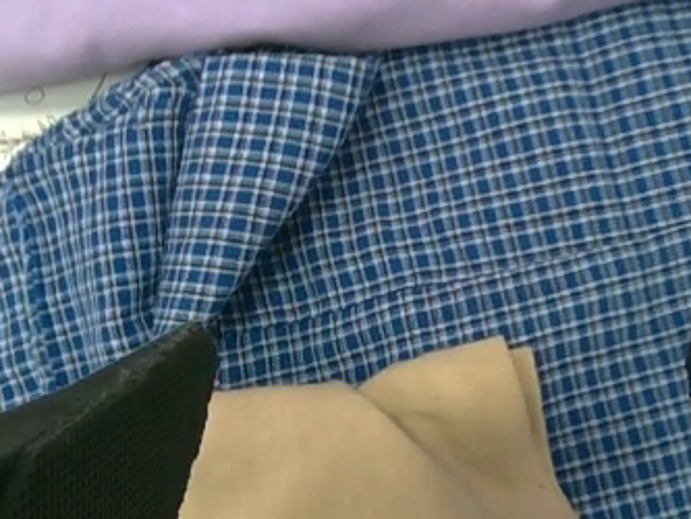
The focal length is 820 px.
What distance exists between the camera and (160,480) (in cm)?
12.7

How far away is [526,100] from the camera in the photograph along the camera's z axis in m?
0.232

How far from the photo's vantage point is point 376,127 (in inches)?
9.48

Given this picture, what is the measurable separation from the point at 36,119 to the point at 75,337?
85mm

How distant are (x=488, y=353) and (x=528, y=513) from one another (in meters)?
0.042

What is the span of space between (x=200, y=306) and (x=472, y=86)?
9.9 cm

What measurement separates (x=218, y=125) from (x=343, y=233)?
0.150 ft

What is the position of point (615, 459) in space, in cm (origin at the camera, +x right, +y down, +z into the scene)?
(7.3, 5.4, 21.4)

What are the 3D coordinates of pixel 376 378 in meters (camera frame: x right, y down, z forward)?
(0.009, 0.033, 0.226)

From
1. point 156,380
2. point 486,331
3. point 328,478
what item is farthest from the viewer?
point 486,331

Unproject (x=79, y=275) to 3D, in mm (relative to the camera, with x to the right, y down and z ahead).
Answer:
(-74, 4, 241)

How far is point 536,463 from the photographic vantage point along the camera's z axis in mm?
211

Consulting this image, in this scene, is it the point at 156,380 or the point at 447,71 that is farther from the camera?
the point at 447,71

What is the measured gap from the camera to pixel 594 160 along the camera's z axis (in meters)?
0.227

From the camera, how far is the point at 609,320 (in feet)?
0.725

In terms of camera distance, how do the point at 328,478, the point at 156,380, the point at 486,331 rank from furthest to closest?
the point at 486,331, the point at 328,478, the point at 156,380

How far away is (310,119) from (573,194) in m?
0.077

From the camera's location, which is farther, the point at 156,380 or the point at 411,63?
the point at 411,63

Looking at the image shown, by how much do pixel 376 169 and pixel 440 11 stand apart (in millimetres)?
48

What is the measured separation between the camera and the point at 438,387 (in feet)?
0.711

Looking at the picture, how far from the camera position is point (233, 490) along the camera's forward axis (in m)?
0.206

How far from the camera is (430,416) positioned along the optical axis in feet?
0.703
